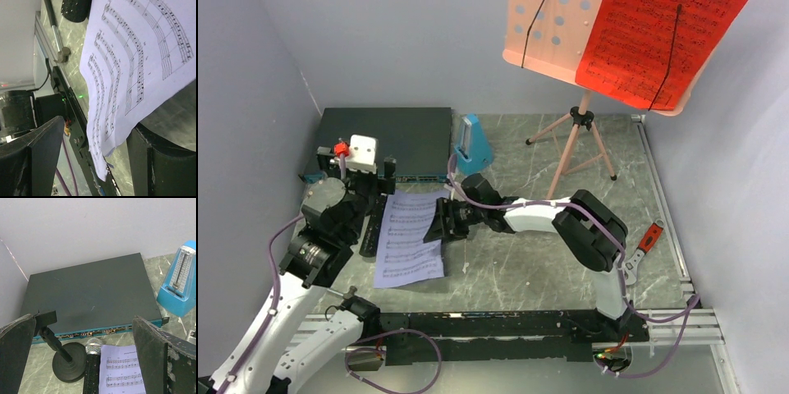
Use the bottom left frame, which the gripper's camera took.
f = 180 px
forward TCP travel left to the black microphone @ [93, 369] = 2.1 inches.
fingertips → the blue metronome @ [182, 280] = 15.0 inches.
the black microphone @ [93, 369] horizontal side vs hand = Right.
